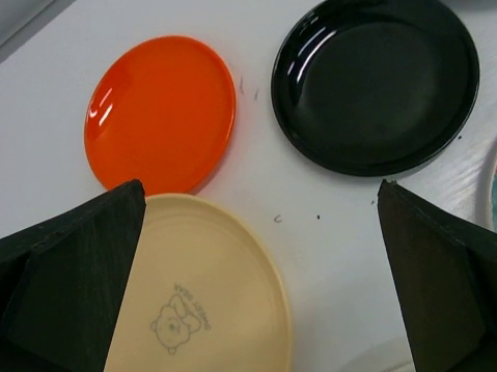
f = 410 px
The gap between the jaw tips and the orange plate @ (x=160, y=120) is about 9.5 inches.
The side offset from the fingertips to the black plate @ (x=376, y=74) works out to 3.3 inches to the right.
The lateral move that lines the hand up with the tan plate @ (x=203, y=322) is 2.0 inches to the left.
Projected onto the approach axis, the distance from the fingertips to the black plate @ (x=376, y=74) comes to 6.1 inches.
